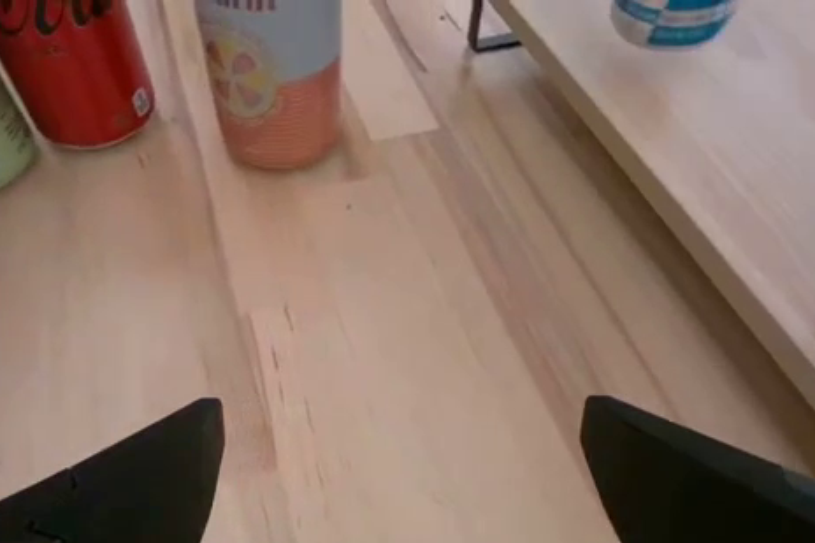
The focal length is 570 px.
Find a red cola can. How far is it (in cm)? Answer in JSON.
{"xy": [65, 41], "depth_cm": 25.3}
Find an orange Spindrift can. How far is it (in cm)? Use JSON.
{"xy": [273, 37], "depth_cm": 23.8}
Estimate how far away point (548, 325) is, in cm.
25.5
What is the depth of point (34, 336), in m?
0.246
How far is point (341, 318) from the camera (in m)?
0.255
